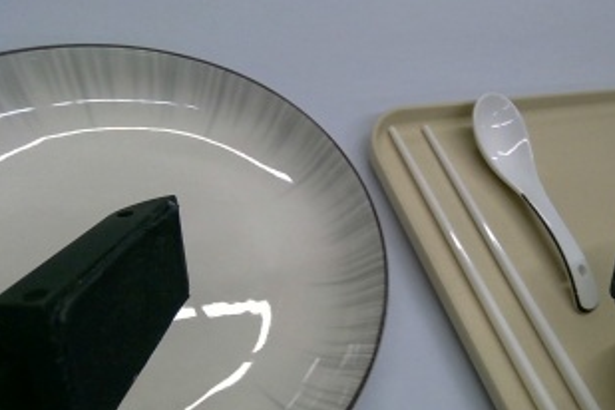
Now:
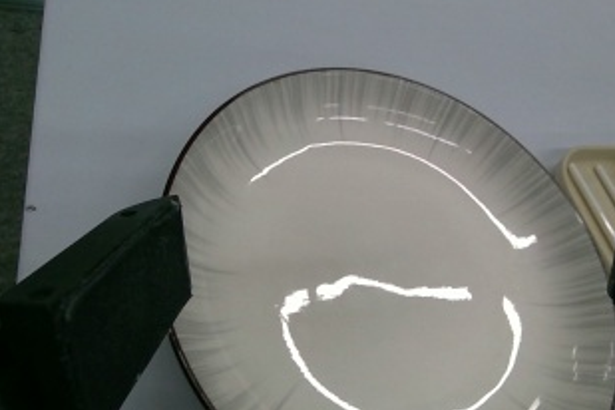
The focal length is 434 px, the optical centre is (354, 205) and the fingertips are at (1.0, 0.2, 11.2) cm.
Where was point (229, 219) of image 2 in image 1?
out of view
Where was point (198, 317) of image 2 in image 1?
out of view
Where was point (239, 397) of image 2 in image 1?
out of view
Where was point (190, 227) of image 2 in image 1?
out of view
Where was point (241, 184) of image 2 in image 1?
out of view
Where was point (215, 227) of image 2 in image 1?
out of view
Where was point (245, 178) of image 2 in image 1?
out of view
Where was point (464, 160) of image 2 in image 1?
[249, 132]
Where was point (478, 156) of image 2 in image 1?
[263, 126]
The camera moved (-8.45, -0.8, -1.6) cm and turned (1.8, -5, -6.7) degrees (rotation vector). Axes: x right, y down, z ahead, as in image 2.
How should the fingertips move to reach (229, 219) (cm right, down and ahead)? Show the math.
Match in image 1: out of view, so can't triangulate
Depth by eye: about 16.5 cm
Right of the camera = (x - centre x) * depth / focal length = (229 - 354) * 16.5 / 434 = -4.8 cm
Down from the camera = (y - centre y) * depth / focal length = (219 - 205) * 16.5 / 434 = 0.5 cm
Offset = (right, down, depth) - fingertips = (-4.8, 0.5, 16.5) - (1.0, 0.2, 11.2) = (-5.8, 0.3, 5.3) cm
Between the fingers? no
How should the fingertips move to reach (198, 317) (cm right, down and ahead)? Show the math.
Match in image 1: out of view, so can't triangulate
Depth by eye: about 13.4 cm
Right of the camera = (x - centre x) * depth / focal length = (198 - 354) * 13.4 / 434 = -4.8 cm
Down from the camera = (y - centre y) * depth / focal length = (317 - 205) * 13.4 / 434 = 3.5 cm
Offset = (right, down, depth) - fingertips = (-4.8, 3.5, 13.4) - (1.0, 0.2, 11.2) = (-5.8, 3.3, 2.2) cm
Between the fingers? no
